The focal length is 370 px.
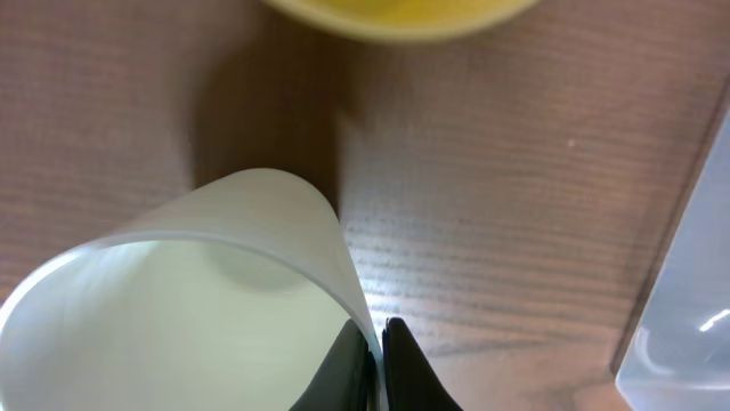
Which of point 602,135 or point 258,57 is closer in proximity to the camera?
point 258,57

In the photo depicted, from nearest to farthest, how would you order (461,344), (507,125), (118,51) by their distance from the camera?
1. (118,51)
2. (507,125)
3. (461,344)

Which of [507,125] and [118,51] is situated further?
[507,125]

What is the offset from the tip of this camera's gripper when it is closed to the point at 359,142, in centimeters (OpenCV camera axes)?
(-0.2, -5.8, 4.8)

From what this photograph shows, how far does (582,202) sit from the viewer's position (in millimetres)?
161

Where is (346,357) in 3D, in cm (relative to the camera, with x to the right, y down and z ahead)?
(-0.4, 2.9, 7.2)

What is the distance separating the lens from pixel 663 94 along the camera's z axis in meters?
0.149

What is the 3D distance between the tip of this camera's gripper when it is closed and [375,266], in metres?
0.067

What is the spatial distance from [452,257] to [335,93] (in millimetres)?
85

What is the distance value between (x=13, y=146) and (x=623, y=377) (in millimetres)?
298

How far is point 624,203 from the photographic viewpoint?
0.536ft

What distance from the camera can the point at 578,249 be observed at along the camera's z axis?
169 mm

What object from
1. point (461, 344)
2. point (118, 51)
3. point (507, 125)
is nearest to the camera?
point (118, 51)

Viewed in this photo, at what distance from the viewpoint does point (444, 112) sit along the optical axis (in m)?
0.143

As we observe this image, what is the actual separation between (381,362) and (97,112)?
132 millimetres

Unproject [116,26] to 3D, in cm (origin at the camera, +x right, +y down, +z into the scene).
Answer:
(-8.4, -6.0, 12.2)

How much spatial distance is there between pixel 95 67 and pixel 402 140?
0.111 metres

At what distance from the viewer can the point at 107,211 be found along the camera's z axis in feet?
0.467

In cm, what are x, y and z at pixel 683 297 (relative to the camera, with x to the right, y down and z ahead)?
(16.0, 4.6, 18.5)

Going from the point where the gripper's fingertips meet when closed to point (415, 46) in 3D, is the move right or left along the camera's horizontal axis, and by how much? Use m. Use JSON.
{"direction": "right", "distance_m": 0.018}

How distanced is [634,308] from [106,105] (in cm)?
24.9

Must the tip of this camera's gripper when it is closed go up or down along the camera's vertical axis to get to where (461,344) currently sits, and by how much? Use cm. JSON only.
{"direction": "down", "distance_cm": 3.4}

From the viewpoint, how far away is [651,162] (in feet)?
0.519

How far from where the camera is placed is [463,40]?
135mm

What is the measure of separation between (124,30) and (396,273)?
13.6 cm

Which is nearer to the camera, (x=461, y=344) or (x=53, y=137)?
(x=53, y=137)

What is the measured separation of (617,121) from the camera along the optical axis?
0.494ft
